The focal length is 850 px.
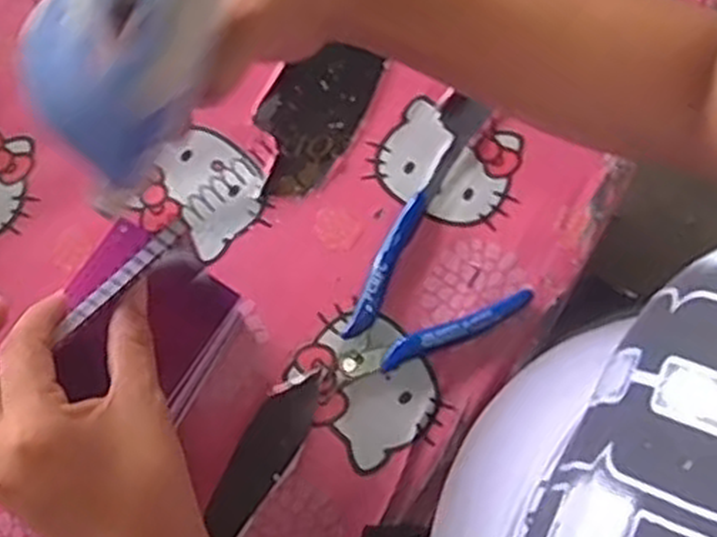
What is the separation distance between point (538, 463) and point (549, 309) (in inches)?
6.04

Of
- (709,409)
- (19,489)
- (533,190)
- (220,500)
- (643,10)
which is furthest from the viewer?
(533,190)

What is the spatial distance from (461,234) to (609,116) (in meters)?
0.12

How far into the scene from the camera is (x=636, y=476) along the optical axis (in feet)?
0.83

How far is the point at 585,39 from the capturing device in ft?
1.27

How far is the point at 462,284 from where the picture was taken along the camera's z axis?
1.640ft

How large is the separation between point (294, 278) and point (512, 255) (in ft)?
0.42

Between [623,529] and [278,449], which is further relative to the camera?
[278,449]

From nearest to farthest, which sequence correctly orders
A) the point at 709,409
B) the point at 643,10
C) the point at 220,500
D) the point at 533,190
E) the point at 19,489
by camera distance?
the point at 709,409
the point at 19,489
the point at 643,10
the point at 220,500
the point at 533,190

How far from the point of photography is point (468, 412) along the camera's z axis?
480 mm

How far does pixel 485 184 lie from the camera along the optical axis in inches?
20.27

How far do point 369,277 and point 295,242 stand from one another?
0.162 ft

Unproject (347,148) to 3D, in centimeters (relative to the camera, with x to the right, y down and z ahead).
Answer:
(-0.7, -7.3, 51.8)

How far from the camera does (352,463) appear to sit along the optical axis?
0.47 meters

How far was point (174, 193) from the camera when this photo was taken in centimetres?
50.4

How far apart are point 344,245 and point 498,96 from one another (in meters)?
0.13

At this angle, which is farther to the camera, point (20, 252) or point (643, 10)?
point (20, 252)

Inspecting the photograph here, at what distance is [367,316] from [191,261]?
106mm

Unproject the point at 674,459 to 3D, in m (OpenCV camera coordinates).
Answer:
(0.087, 0.053, 0.245)

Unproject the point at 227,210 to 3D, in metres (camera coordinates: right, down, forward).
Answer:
(-0.078, -0.035, 0.501)

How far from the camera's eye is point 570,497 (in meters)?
0.27

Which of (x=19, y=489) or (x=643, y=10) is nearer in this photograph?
(x=19, y=489)

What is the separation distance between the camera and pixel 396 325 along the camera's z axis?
0.49 meters
